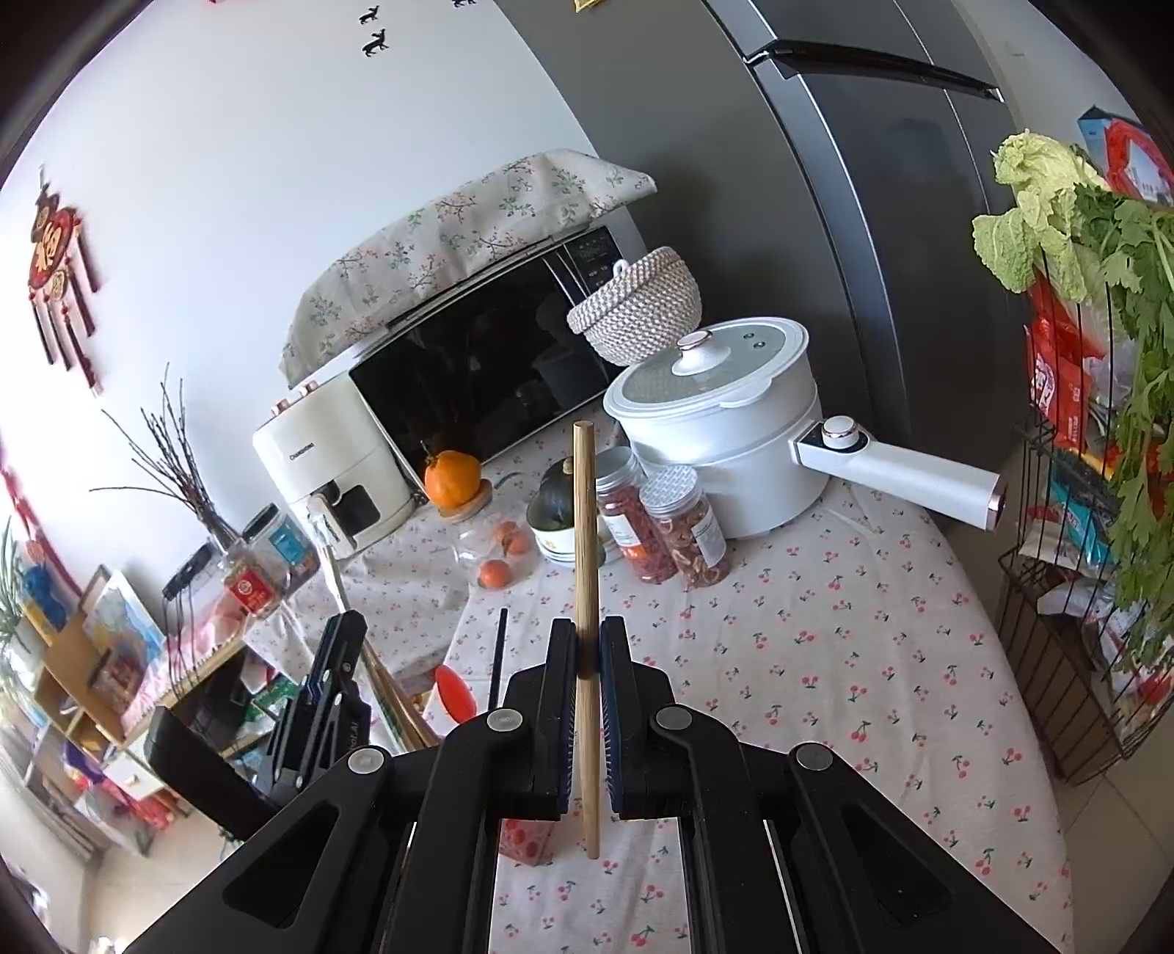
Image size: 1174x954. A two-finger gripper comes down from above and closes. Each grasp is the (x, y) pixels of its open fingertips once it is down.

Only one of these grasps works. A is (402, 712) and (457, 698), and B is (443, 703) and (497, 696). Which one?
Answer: B

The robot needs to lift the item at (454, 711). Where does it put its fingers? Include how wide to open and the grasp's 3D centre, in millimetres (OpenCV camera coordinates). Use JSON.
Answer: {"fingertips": [[440, 713], [497, 696]], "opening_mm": 49, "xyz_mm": [-81, 123, 269]}

